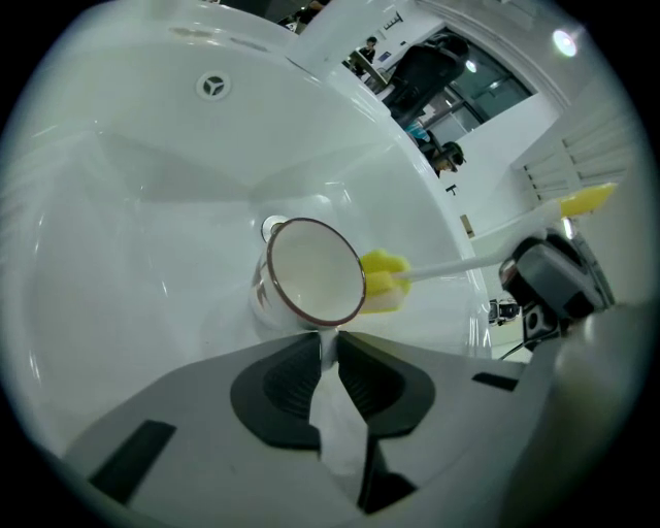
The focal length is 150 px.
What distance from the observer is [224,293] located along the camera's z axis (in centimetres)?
14.2

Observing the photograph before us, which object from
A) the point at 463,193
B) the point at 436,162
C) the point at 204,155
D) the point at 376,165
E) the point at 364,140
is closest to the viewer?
the point at 204,155

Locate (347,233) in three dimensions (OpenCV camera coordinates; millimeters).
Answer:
(38, -48, 287)

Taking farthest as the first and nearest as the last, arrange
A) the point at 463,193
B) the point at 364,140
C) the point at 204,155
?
1. the point at 463,193
2. the point at 364,140
3. the point at 204,155

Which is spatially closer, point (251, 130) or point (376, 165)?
point (251, 130)

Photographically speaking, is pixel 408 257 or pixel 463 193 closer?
pixel 408 257

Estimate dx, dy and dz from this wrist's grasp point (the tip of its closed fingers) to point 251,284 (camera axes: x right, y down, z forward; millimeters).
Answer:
(-94, -25, 56)

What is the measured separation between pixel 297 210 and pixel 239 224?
0.318 feet

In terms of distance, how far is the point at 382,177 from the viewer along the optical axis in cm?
26.1

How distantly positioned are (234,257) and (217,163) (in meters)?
0.106

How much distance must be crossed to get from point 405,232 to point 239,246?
0.871 feet

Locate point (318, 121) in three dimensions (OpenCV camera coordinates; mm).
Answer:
(-10, -166, 149)

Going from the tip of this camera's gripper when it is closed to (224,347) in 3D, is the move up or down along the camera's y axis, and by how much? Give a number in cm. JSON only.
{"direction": "down", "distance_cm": 3.0}

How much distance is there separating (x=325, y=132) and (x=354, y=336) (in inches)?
9.06

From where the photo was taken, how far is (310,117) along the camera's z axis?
14.0cm

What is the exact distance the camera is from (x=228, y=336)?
4.98 inches

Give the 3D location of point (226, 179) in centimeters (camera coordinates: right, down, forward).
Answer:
(-11.8, -9.4, 15.3)

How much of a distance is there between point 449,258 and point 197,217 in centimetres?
37.2

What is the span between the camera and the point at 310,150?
18.7 cm

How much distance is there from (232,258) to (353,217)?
226 mm

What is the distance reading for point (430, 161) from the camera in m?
0.571

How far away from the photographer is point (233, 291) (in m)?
0.149

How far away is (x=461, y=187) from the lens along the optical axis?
285.5 cm

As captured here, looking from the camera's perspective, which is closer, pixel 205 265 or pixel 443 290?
pixel 205 265

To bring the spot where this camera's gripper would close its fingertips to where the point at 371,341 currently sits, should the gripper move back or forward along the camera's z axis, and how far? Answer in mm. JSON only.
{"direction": "back", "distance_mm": 28}

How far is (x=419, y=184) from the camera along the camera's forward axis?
0.761ft

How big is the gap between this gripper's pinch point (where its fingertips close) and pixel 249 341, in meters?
0.095
